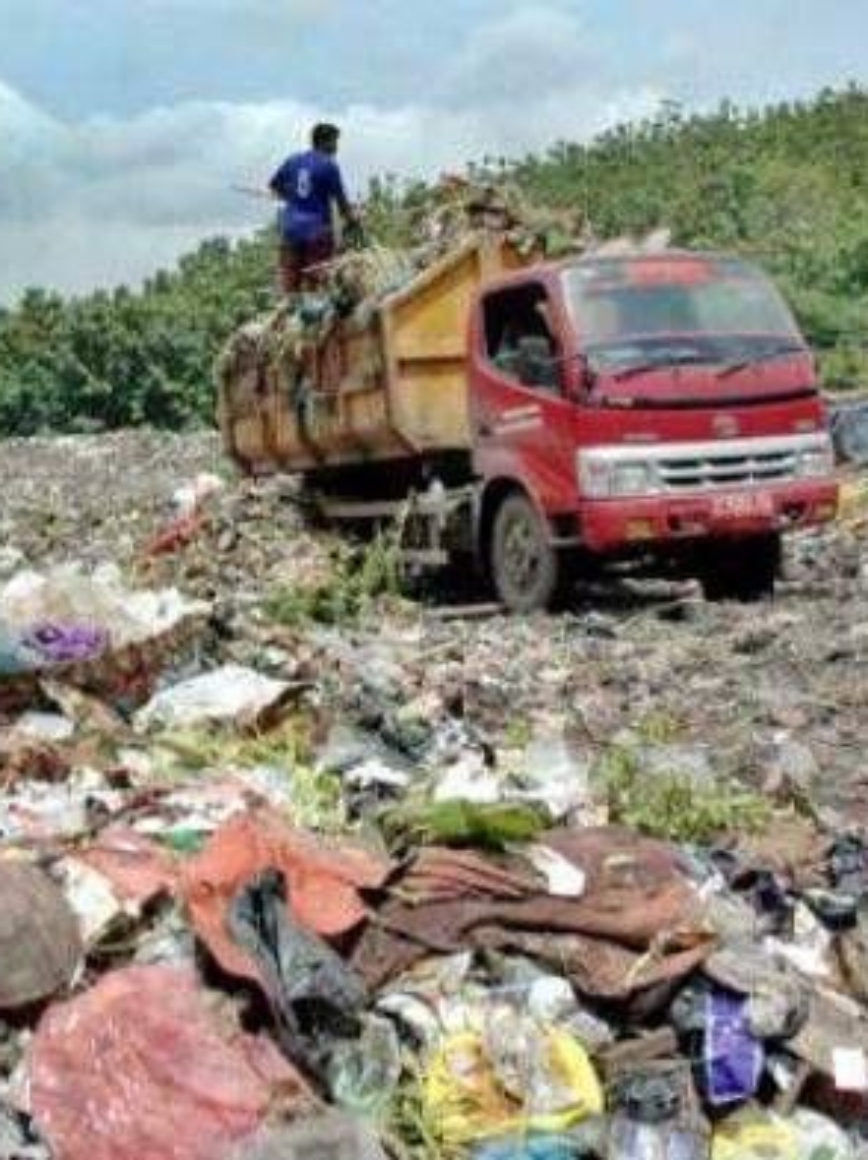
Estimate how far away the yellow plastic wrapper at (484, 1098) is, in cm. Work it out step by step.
Edges: (416, 1098), (597, 1072)
Real span ≈ 34.1 cm
Span in pixels = sqrt((597 - 416)^2 + (1098 - 1072)^2) = 183 px
Focal length ≈ 1960 px
Distance from the camera = focal length * real span / span in pixels = 1960 * 34.1 / 183 = 365.2 cm
